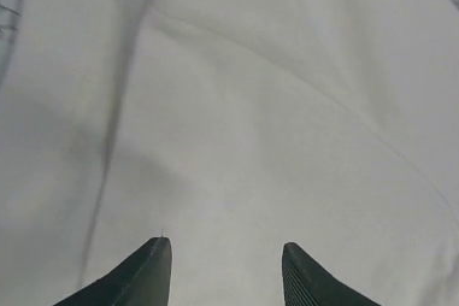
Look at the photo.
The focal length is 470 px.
> Could you tell me how far to the left or right the white cloth at x=317, y=106 is from the fingers? Measure in centimeters. Positive means right.
+4.1
> What forward advance puts the fingertips level with the white cloth at x=317, y=106? Measure in centimeters.
8.3
